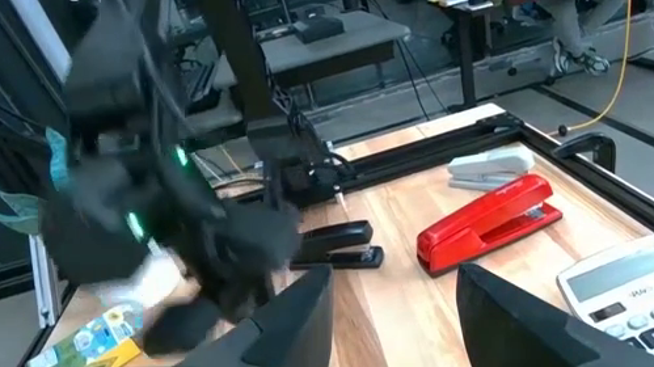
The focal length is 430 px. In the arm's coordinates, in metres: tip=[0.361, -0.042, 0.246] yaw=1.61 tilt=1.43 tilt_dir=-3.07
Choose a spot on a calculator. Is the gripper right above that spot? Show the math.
Calculator: at (638, 292)
Going straight down, the gripper lands: below the image
Error right in the image ≈ 0.184 m
Error up in the image ≈ 0.192 m
Image right, in the arm's axes = (cos(yaw), sin(yaw)) = (cos(1.61), sin(1.61)) = (-0.039, 0.999)
Image up, in the arm's axes = (-sin(yaw), cos(yaw)) = (-0.999, -0.039)
Move = error right × image right + error up × image up = 0.184 × (-0.039, 0.999) + 0.192 × (-0.999, -0.039) = (-0.199, 0.176) m
New position = tip + move = (0.361, -0.042) + (-0.199, 0.176) = (0.162, 0.134) m
Distance to move = √((-0.199)² + 0.176²) = 0.266 m
Lined up (within 0.02 m)? 0.266 ≥ 0.02, so no
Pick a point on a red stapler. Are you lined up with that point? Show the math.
Red stapler: at (511, 211)
Going straight down, the gripper lands: below the image
Error right in the image ≈ 0.118 m
Error up in the image ≈ 0.327 m
Image right, in the arm's axes = (cos(yaw), sin(yaw)) = (cos(1.61), sin(1.61)) = (-0.039, 0.999)
Image up, in the arm's axes = (-sin(yaw), cos(yaw)) = (-0.999, -0.039)
Move = error right × image right + error up × image up = 0.118 × (-0.039, 0.999) + 0.327 × (-0.999, -0.039) = (-0.331, 0.105) m
New position = tip + move = (0.361, -0.042) + (-0.331, 0.105) = (0.030, 0.063) m
Distance to move = √((-0.331)² + 0.105²) = 0.347 m
Lined up (within 0.02 m)? 0.347 ≥ 0.02, so no
